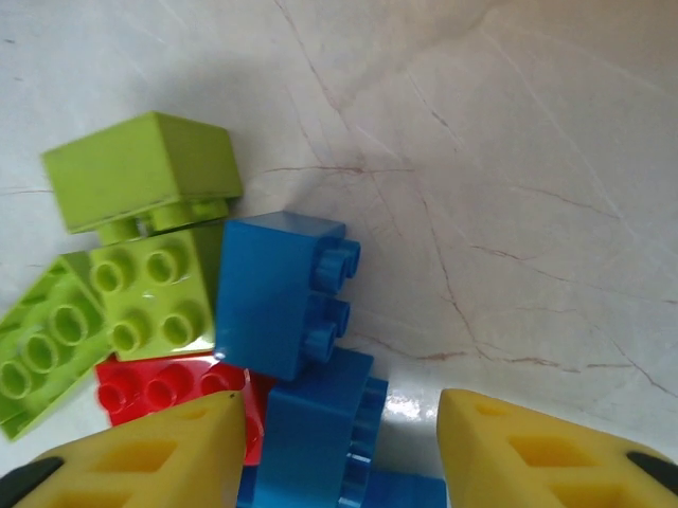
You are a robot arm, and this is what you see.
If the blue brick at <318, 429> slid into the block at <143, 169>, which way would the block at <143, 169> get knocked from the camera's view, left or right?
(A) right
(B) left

B

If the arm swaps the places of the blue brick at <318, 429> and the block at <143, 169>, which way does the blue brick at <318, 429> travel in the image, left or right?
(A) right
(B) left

B

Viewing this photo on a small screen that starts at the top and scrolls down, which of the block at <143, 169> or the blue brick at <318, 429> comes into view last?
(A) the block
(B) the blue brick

B

